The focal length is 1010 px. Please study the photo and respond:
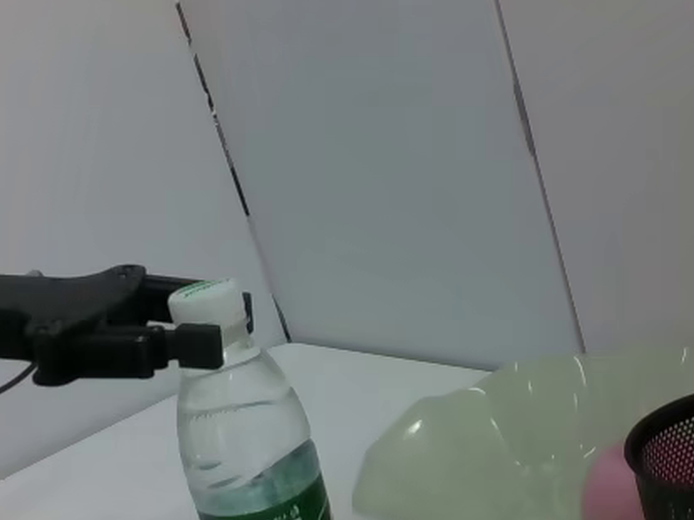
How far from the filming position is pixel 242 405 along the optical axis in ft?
1.454

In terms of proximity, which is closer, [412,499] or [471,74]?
[412,499]

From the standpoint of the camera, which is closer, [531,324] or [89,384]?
[531,324]

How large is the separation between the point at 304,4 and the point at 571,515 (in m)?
0.454

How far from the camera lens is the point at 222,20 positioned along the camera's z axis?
2.961 ft

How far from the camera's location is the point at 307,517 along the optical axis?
0.452m

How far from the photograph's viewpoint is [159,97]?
953mm

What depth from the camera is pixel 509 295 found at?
0.730m

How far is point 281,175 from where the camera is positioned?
923 mm

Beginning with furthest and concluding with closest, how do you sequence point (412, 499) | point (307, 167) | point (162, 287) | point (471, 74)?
1. point (307, 167)
2. point (471, 74)
3. point (412, 499)
4. point (162, 287)

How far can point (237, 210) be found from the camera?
3.278 feet

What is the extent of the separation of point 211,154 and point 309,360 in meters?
0.223

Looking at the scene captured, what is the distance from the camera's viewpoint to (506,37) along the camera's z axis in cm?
64.2

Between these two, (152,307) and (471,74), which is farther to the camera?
(471,74)

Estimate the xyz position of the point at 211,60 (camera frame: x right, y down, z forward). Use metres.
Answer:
(-0.126, -0.185, 0.947)

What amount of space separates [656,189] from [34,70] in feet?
1.827

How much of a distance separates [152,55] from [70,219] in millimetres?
171

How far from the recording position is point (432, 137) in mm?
733

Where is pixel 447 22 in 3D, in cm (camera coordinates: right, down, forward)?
(6.7, -15.7, 67.8)

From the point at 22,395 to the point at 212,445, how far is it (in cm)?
51.4

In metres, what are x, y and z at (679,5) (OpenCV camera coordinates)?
(0.173, -0.132, 0.537)

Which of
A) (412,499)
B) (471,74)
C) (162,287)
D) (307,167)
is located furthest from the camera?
(307,167)

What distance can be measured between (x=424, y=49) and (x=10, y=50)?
1.270 ft
